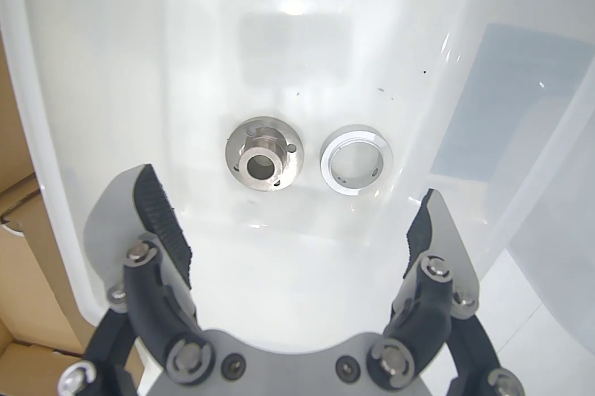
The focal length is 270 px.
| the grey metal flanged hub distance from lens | 0.18 m |
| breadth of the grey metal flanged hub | 0.05 m |
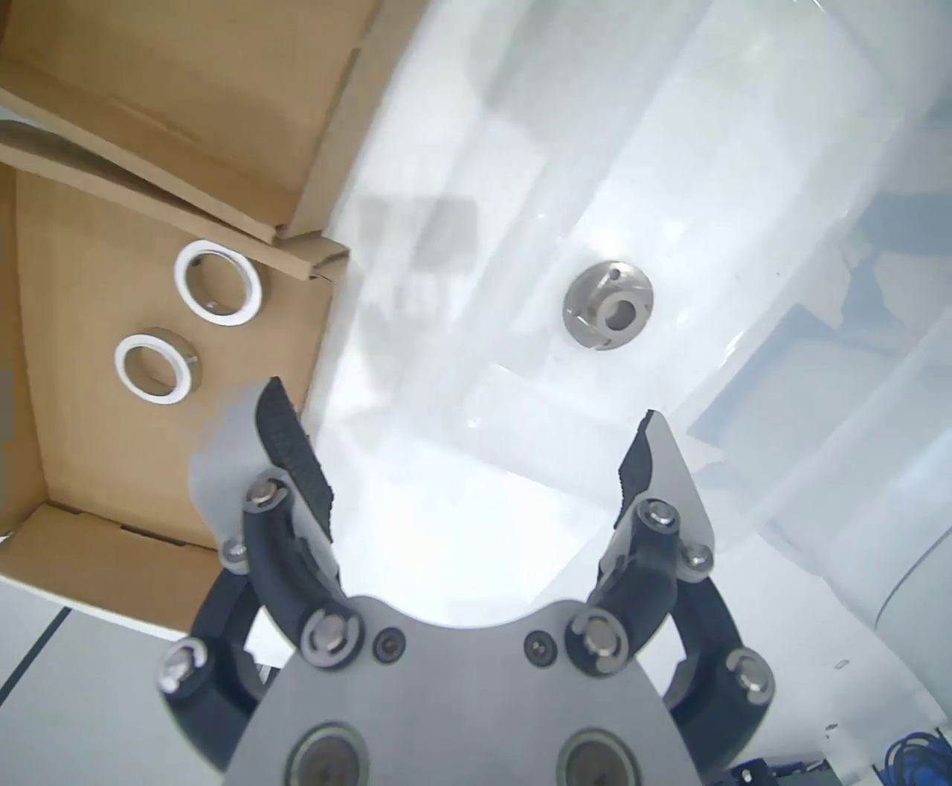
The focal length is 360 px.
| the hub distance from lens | 0.21 m |
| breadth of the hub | 0.06 m |
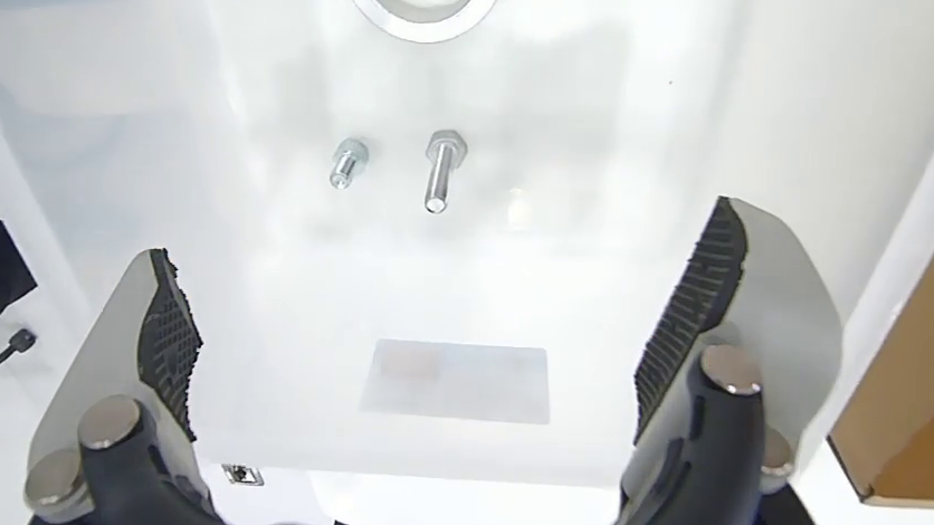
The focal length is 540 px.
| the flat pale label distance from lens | 0.18 m |
